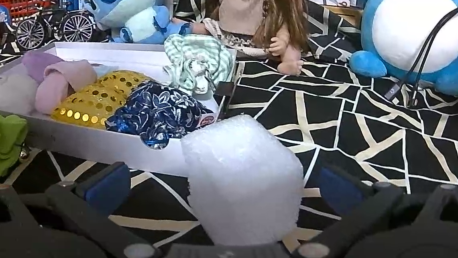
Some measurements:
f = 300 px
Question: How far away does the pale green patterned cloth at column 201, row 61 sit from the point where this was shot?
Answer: 32.4 cm.

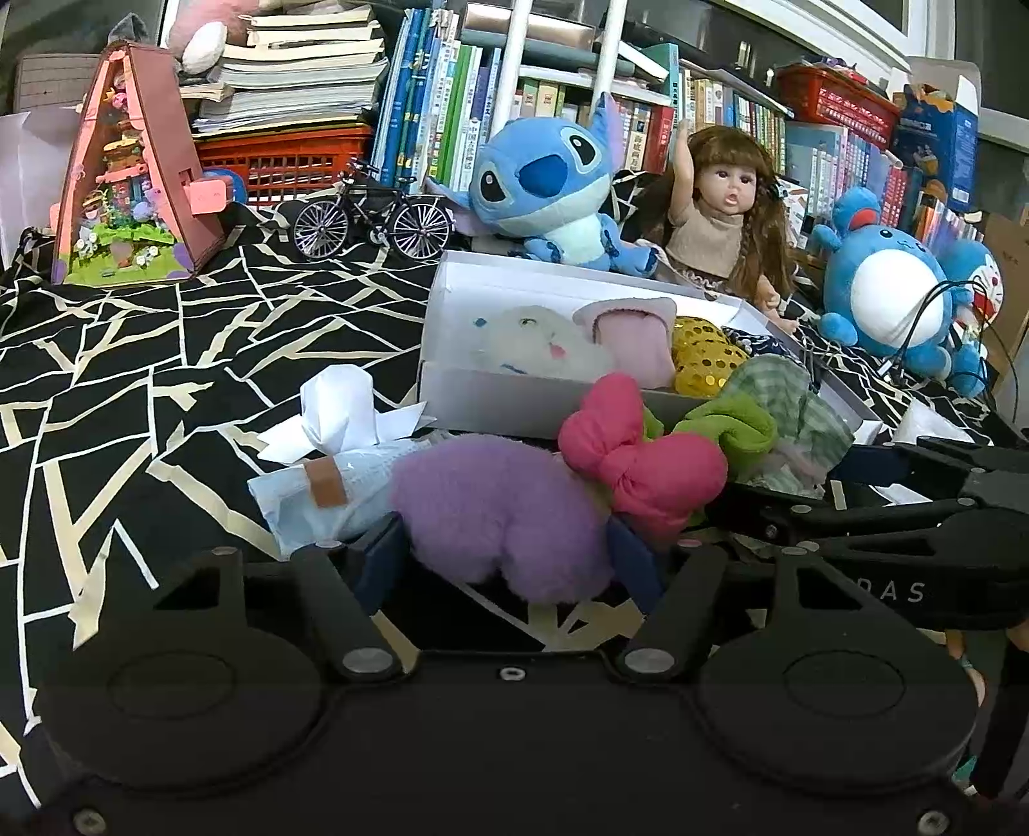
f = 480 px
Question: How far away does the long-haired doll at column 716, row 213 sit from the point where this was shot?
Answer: 48.8 cm.

